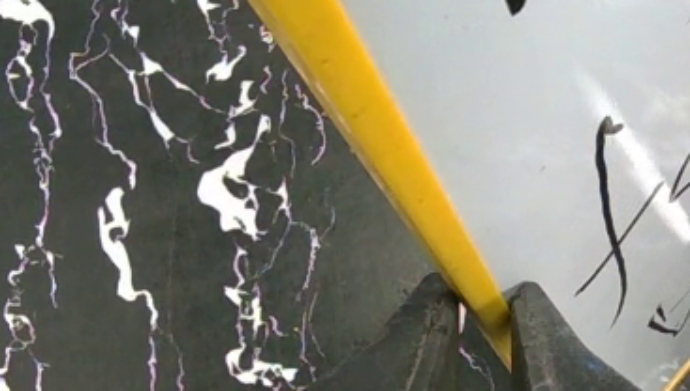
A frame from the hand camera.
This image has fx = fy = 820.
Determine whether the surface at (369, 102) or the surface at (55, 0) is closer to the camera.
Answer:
The surface at (369, 102)
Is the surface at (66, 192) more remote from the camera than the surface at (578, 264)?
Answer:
Yes
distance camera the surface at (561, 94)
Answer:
11.6 centimetres
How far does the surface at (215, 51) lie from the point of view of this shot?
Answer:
40.5 centimetres
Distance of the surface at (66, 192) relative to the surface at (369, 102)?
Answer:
33.0 centimetres
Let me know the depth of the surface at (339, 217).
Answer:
37.8 centimetres
